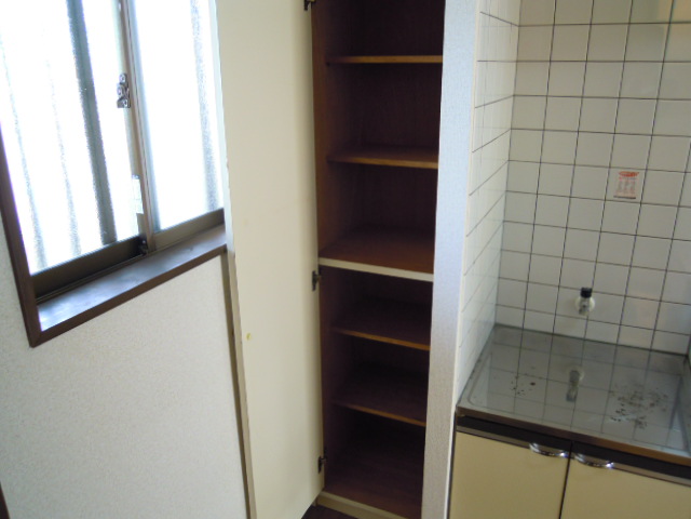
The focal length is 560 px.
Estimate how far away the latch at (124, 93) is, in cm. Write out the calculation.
Opposite edges: (123, 73), (123, 108)
Physical size ≈ 6.8 cm
Apparent size = 108 - 73 = 35 px
Distance = focal length · physical size / apparent size = 560 · 6.8 / 35 = 108.8 cm
